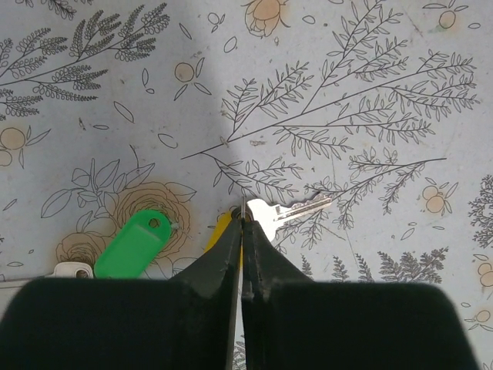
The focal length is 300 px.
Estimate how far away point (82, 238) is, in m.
0.15
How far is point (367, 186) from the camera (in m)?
0.16
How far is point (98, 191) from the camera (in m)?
0.15
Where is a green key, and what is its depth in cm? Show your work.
Position in the image: (142, 238)
Edges: (117, 235), (149, 262)
Apparent size = √((149 − 117)² + (262 − 235)²) = 42 px
Actual size ≈ 2.2 cm
Distance from the camera = focal length × actual size / apparent size = 300 × 2.2 / 42 = 15.7 cm
